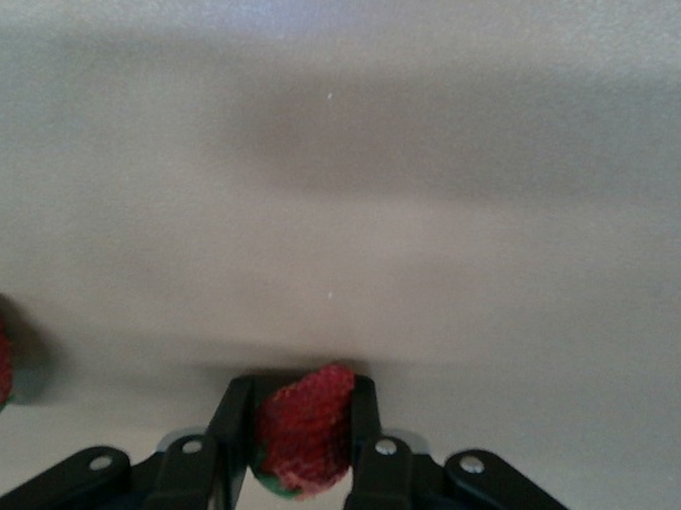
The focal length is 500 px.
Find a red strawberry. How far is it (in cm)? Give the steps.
Location: (303, 419)
Edge pixels: (299, 499), (305, 377)
Size in pixels = sqrt((305 - 299)^2 + (499 - 377)^2) = 122 px
True size ≈ 3.2 cm
Depth = focal length * true size / size in pixels = 500 * 3.2 / 122 = 13.1 cm
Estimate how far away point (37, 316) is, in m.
0.14
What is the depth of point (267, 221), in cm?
13.3
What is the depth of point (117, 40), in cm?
11.8
